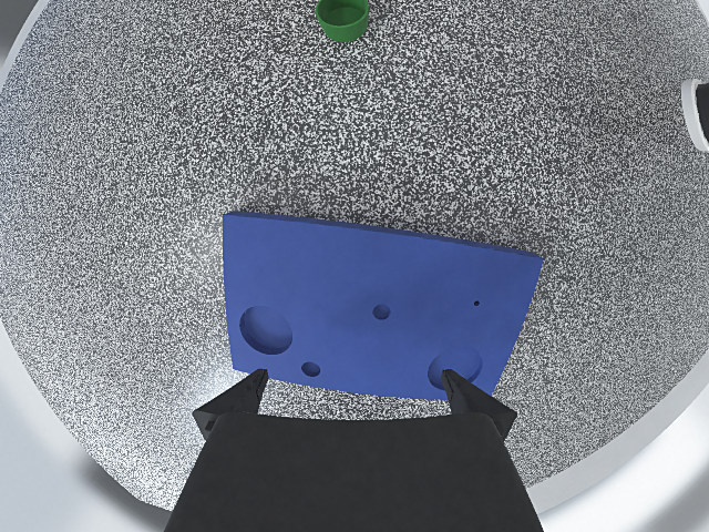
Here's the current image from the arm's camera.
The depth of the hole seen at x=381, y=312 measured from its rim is 3 millimetres.
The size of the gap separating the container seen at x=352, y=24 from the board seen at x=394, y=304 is 123 millimetres.
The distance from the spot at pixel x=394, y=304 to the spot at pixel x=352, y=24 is 177 millimetres.
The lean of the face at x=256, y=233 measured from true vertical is 90°.
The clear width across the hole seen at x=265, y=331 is 41 millimetres.
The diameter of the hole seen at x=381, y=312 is 12 millimetres.
